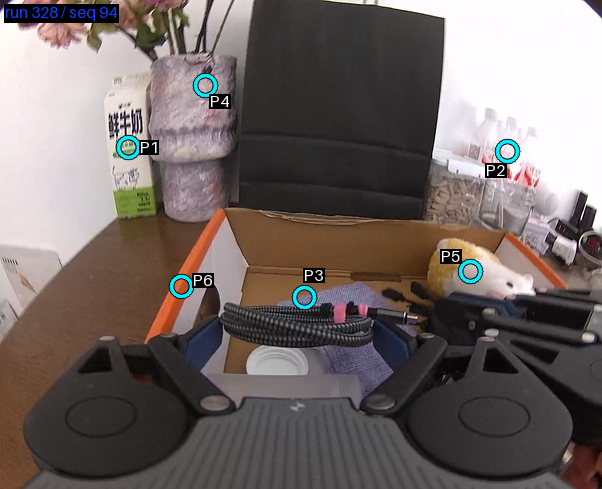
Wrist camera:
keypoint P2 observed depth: 38.7cm
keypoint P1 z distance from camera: 34.7cm
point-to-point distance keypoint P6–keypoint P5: 22.0cm
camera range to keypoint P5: 20.5cm
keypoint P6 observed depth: 15.6cm
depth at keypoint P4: 29.5cm
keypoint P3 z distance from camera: 25.6cm
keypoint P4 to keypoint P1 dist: 15.7cm
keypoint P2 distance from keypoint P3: 45.9cm
